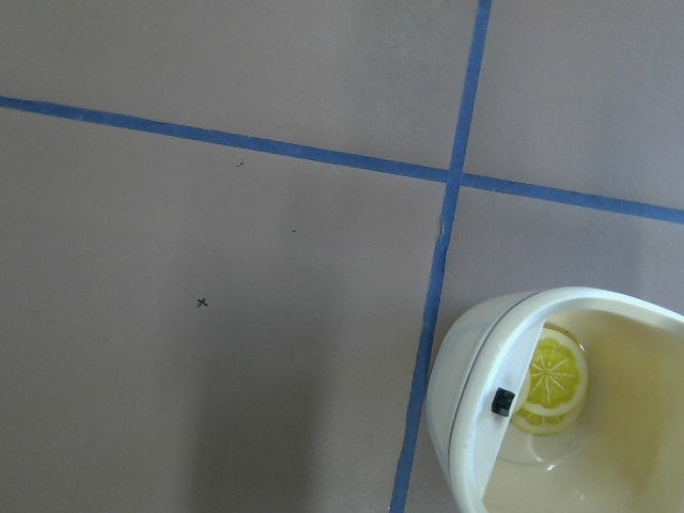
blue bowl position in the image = no blue bowl in view
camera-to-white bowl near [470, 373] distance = 23.2 centimetres
